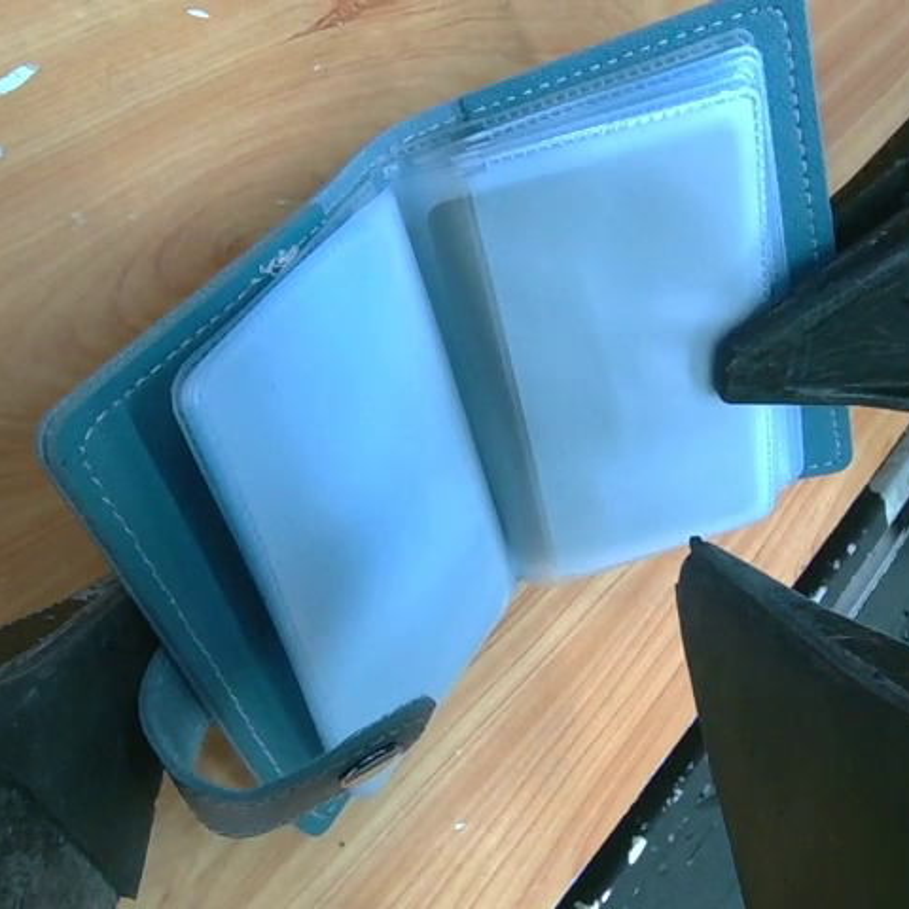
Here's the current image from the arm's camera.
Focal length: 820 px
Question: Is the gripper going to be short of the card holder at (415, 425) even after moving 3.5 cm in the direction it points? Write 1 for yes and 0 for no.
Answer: 0

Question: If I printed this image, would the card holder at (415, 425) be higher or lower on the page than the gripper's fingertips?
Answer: higher

